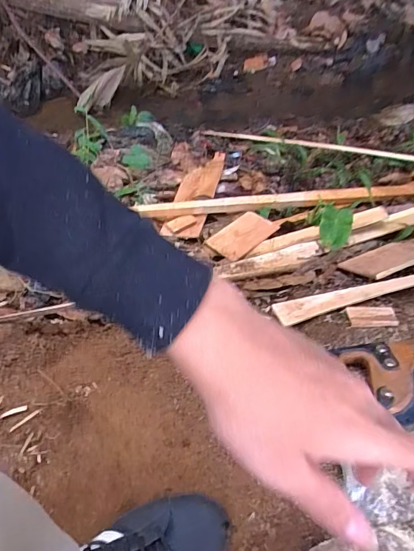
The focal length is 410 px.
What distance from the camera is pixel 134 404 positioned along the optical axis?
571 millimetres

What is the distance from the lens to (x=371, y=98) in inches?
73.20

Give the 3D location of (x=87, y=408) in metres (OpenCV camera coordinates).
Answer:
(-0.163, 0.182, 0.566)

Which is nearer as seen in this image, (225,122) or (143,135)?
(143,135)

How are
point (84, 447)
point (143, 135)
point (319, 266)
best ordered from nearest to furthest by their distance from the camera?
point (84, 447), point (319, 266), point (143, 135)

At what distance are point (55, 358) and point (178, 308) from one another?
55.0 centimetres

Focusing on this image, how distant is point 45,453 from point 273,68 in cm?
205.6

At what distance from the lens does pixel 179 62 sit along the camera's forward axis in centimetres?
198.0

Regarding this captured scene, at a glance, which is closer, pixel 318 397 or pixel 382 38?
pixel 318 397

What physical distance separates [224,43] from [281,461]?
213.9 centimetres

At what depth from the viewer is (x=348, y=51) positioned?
210.2cm

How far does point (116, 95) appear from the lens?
2.056 m

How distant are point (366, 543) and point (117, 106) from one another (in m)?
2.129

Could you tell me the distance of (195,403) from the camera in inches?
22.19

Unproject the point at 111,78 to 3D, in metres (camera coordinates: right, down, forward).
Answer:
(-0.409, -0.845, 1.771)

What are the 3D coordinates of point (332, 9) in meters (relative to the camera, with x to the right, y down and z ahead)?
(0.661, -1.406, 2.182)

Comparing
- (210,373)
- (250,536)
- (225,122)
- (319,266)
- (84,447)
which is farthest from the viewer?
(225,122)

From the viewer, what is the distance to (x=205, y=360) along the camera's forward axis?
7.87 inches

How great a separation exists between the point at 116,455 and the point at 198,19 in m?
2.034

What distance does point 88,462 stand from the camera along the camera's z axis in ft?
1.722

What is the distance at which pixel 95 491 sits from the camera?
510 mm

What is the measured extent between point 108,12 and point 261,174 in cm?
122.7

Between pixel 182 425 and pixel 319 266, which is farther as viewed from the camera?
pixel 319 266
